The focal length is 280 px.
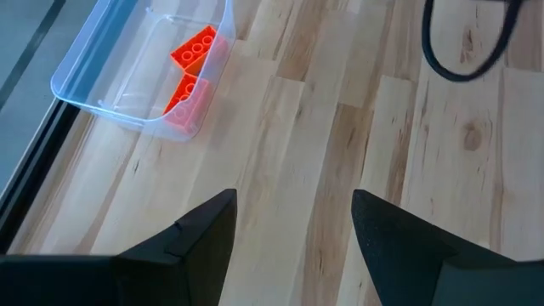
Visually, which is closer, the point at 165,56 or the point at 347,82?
the point at 347,82

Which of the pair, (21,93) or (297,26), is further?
(21,93)

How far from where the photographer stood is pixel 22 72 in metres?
1.432

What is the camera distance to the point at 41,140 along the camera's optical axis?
0.322 metres

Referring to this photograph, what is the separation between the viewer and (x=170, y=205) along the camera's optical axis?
11.85 inches

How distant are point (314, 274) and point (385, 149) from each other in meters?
0.152

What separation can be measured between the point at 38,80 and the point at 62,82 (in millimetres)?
1539

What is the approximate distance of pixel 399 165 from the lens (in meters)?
0.295

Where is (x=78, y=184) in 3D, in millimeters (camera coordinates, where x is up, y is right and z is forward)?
(-33, -228, 319)

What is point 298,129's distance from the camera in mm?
316

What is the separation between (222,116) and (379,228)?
27.2cm

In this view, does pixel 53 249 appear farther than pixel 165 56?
No

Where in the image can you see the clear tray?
(191, 71)

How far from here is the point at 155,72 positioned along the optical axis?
0.355m

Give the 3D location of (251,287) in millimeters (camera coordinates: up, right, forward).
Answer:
(-129, -22, 269)

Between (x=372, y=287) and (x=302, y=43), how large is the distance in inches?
11.41

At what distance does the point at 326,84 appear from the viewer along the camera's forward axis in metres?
0.331

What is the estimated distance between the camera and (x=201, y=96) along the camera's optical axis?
0.302m
